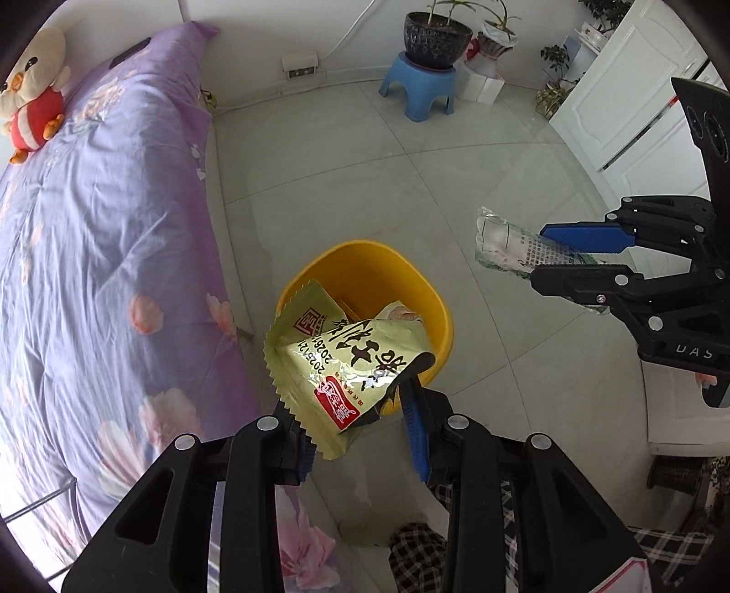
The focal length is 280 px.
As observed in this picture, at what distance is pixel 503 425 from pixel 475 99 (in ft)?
4.634

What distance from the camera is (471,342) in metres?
0.761

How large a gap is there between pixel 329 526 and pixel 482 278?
0.834 metres

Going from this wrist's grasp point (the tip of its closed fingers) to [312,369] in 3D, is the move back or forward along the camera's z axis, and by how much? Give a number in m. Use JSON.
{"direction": "back", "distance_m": 0.046}

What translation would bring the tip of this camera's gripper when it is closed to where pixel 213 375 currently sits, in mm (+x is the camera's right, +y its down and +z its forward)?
(-165, 49, 139)

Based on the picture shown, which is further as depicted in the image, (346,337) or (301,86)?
(301,86)

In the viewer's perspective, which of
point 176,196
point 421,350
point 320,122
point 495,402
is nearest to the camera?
point 421,350

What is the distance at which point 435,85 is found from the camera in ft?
2.642

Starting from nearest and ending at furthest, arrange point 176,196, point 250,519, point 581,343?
point 250,519 < point 176,196 < point 581,343

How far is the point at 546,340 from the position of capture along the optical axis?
0.788m

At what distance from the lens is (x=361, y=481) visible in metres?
0.637

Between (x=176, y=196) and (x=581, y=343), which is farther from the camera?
(x=581, y=343)

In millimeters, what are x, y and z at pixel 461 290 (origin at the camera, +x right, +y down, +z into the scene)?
(290, -28, 797)

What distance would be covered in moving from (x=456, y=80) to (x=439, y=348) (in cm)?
127.9

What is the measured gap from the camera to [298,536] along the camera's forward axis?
246 millimetres

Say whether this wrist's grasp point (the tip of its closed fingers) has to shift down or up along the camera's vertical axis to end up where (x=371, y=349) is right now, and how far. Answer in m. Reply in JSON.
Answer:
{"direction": "up", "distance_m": 0.020}

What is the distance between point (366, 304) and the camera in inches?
22.09

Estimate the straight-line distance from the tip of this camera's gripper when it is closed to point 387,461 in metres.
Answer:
0.662

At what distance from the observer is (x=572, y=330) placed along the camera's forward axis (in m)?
0.810

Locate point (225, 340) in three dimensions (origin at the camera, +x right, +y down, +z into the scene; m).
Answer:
(-0.170, 0.050, 0.311)

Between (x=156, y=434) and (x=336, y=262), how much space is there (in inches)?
13.11

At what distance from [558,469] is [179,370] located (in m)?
0.307

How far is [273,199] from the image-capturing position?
81.4cm

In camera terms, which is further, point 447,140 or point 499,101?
point 499,101

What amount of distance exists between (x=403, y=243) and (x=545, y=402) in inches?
27.59

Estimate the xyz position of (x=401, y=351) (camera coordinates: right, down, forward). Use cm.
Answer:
(1.1, 1.5, 7.8)

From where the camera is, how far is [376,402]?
7.5cm
